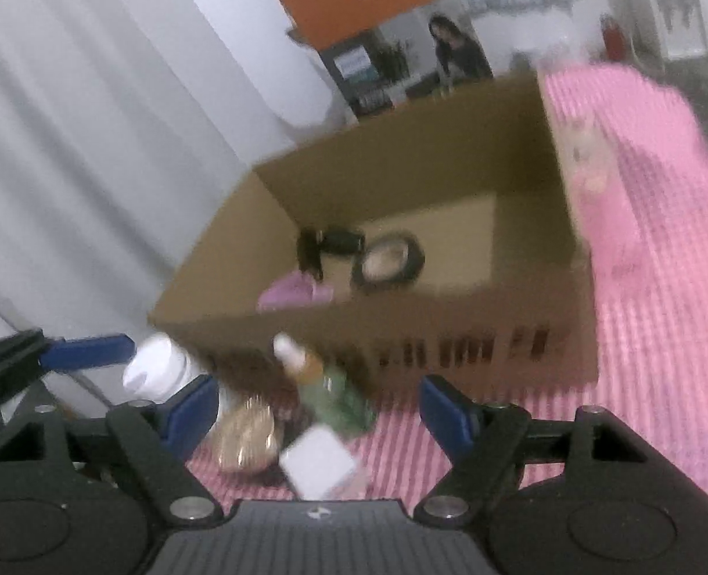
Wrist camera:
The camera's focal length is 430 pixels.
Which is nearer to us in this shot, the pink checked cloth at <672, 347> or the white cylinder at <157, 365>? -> The pink checked cloth is in front.
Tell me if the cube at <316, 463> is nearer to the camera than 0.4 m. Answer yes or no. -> Yes
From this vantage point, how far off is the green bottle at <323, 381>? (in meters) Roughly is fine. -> It's 0.24 m away.
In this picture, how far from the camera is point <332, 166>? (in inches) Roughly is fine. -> Depth: 16 in.
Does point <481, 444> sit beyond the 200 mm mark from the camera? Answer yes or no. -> No
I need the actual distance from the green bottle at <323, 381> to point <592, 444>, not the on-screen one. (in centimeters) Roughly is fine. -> approx 19 cm
